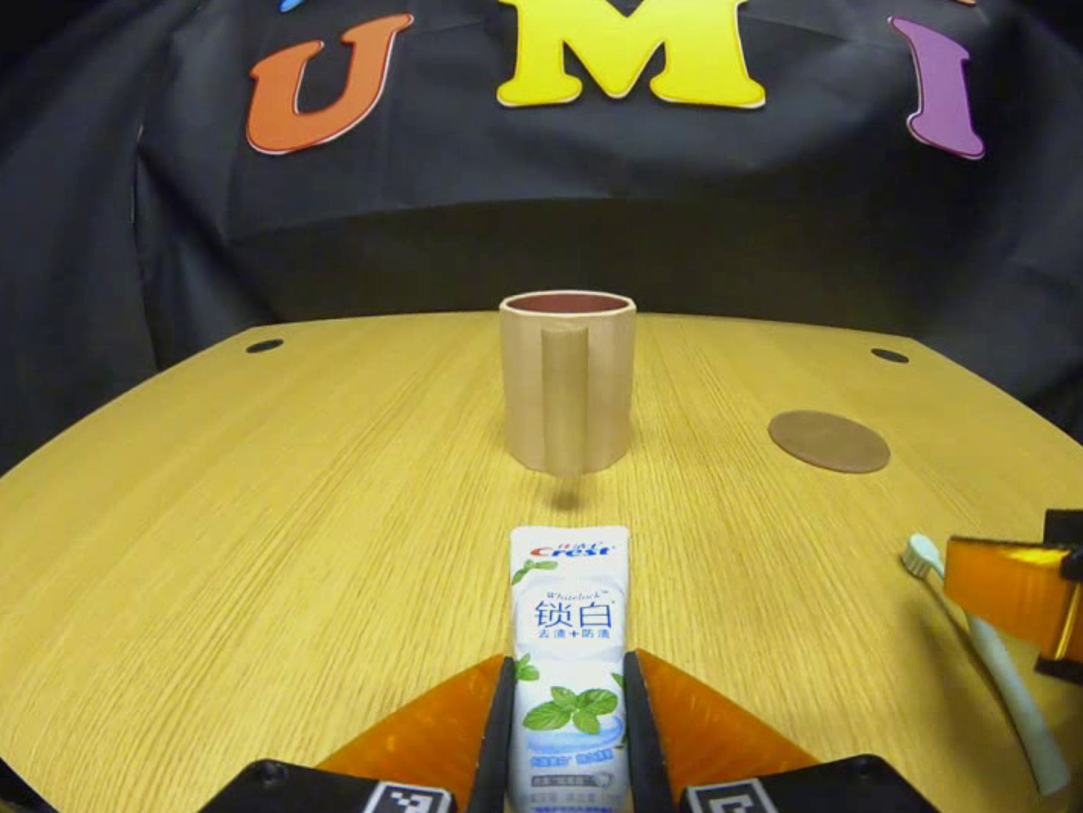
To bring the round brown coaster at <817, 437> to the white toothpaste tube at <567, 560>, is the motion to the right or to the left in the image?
left
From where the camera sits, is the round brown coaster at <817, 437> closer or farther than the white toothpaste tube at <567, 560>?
farther
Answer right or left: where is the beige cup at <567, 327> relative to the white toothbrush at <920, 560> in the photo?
left
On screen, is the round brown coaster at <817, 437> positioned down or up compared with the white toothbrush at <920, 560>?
up
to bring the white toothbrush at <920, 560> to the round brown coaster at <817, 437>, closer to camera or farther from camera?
farther
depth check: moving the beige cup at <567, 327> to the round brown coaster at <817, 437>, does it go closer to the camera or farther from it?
farther
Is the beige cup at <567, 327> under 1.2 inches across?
no
